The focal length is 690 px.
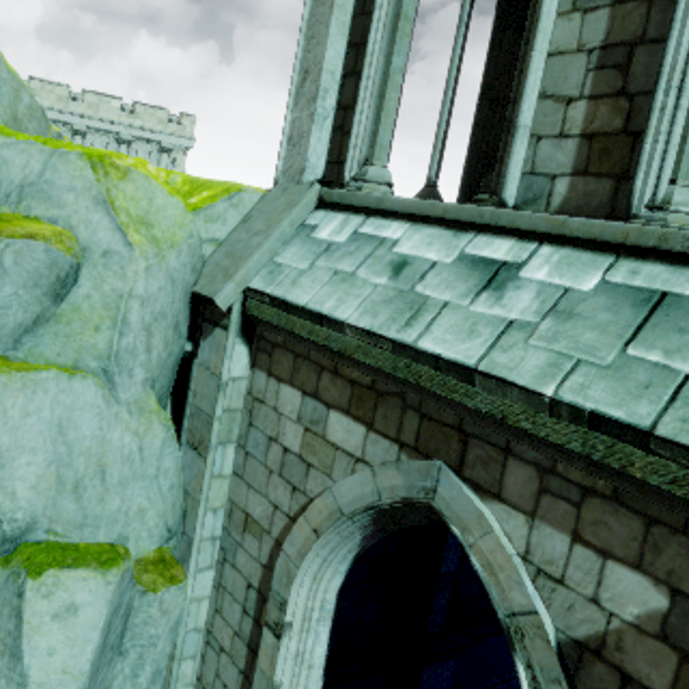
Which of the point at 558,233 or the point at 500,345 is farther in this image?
the point at 558,233

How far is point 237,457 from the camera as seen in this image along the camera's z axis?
8.05m

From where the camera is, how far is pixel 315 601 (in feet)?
23.3

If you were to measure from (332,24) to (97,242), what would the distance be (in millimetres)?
3648

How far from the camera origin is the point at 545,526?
516 cm

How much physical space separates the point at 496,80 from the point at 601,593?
23.2 feet

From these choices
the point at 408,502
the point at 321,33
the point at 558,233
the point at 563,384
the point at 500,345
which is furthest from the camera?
the point at 321,33

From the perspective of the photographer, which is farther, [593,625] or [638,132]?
[638,132]

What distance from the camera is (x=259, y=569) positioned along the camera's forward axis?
303 inches

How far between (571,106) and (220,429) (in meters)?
4.82

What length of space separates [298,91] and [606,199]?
398 cm

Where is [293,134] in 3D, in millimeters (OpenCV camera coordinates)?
(-636, -2535, 8085)

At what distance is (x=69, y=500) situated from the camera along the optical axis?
6.31 m

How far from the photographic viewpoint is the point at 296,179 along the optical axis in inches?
316

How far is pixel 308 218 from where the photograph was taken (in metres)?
7.87

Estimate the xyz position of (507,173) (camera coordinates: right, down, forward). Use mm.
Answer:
(1340, -1491, 6097)

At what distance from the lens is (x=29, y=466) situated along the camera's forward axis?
5855 mm

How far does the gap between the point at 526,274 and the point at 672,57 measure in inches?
70.8

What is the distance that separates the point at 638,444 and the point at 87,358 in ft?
15.4

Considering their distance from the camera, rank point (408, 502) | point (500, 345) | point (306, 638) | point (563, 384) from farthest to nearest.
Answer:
1. point (306, 638)
2. point (408, 502)
3. point (500, 345)
4. point (563, 384)

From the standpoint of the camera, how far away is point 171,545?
25.4 ft

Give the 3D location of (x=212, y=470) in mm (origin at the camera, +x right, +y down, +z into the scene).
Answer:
(-1567, 1426, 7926)

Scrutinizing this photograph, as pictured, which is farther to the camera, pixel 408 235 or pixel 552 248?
pixel 408 235
